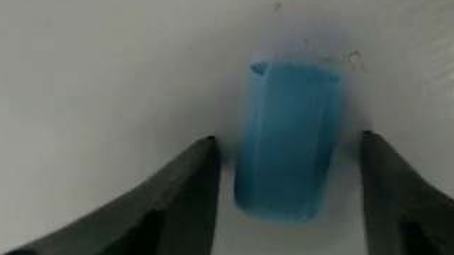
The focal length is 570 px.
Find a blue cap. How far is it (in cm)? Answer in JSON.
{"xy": [295, 109], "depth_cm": 13.3}
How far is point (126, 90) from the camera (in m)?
0.145
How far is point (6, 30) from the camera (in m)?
0.140
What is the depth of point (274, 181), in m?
0.139
